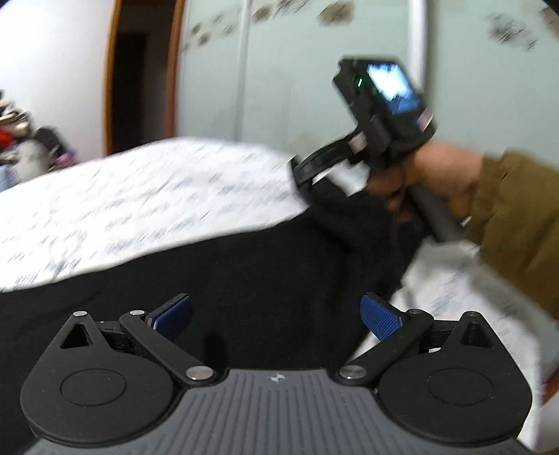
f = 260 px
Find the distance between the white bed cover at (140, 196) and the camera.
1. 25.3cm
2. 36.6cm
2
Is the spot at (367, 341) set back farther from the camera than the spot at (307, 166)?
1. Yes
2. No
2
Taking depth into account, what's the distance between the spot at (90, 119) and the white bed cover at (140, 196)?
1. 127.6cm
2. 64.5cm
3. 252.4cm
3
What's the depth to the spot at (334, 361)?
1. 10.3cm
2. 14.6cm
2
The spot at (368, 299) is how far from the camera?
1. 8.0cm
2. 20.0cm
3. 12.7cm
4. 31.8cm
3
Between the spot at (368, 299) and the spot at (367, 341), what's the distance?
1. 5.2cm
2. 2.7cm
1
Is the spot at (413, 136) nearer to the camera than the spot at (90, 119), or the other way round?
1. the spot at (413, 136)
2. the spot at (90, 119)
1
